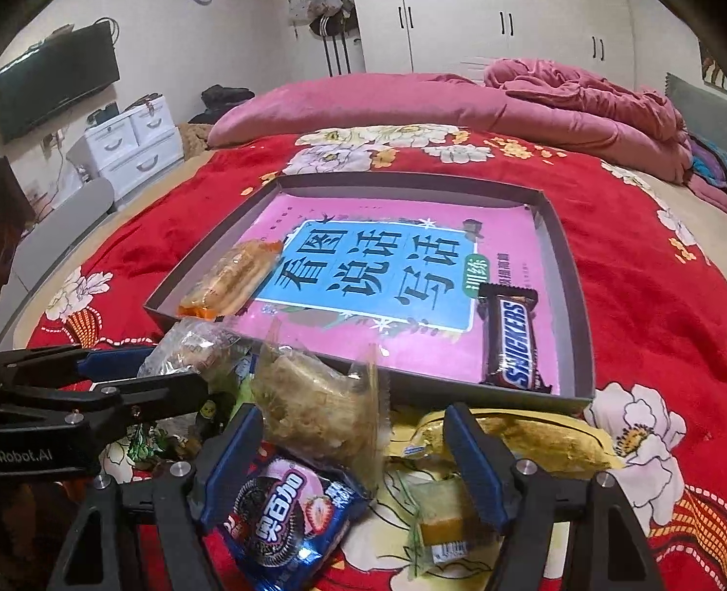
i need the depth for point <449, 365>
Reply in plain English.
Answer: From where the picture was taken, point <449, 365> is about 162 millimeters away.
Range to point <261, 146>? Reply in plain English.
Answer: Looking through the camera, point <261, 146> is about 567 millimeters away.
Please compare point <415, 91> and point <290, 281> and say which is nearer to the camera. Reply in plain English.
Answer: Looking at point <415, 91> and point <290, 281>, what sits nearer the lens is point <290, 281>.
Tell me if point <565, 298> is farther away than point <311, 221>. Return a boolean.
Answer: false
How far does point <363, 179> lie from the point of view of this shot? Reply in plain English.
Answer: The camera is separated from point <363, 179> by 316 millimeters.
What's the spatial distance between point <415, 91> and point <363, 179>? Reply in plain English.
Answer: The vector from point <415, 91> to point <363, 179> has a length of 442 millimeters.
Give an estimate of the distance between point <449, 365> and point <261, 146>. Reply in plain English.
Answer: Taking depth into account, point <449, 365> and point <261, 146> are 607 millimeters apart.
